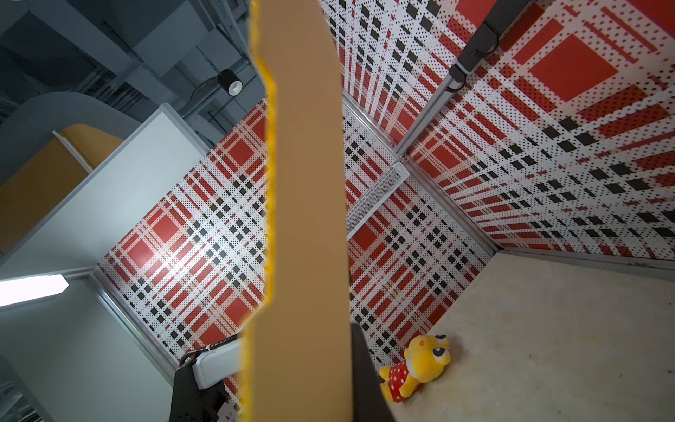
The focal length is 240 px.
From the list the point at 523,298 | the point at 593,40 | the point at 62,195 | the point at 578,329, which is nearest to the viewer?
the point at 593,40

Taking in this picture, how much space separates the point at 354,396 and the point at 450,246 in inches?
34.27

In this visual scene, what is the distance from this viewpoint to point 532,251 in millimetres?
684

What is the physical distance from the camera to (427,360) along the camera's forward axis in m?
0.562

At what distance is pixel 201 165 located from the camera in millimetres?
851

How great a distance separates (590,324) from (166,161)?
1234mm

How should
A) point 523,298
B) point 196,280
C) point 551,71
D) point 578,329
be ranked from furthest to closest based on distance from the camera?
point 196,280
point 523,298
point 578,329
point 551,71

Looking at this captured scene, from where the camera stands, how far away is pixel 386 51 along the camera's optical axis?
54.5cm

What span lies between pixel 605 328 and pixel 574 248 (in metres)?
0.239

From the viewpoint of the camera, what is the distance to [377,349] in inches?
31.64

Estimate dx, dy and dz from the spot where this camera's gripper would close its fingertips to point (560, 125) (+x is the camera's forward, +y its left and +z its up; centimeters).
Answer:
(29.0, -35.5, 17.4)

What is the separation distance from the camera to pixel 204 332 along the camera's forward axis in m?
0.799

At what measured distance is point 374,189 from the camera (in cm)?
79.6

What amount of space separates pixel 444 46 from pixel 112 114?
7.217 feet

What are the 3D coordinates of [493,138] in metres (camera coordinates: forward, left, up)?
(0.503, -0.322, 0.135)

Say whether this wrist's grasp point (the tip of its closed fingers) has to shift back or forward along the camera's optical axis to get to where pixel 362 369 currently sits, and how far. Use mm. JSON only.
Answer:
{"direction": "back", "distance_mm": 25}

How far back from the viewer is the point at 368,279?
827mm

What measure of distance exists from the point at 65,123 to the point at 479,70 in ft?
7.089

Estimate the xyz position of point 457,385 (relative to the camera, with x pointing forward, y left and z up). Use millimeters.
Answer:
(522, -255, -371)

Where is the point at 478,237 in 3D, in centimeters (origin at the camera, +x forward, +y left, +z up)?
(82.6, -47.5, -10.3)

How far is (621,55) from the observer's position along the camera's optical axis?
27.4 cm

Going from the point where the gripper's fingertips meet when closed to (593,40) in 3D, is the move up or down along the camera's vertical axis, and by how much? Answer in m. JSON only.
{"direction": "up", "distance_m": 0.235}

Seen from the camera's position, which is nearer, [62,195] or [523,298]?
[523,298]

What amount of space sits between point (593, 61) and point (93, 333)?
54.66 inches

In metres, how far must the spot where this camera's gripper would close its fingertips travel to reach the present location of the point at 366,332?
0.801

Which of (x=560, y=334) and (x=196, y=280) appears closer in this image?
(x=560, y=334)
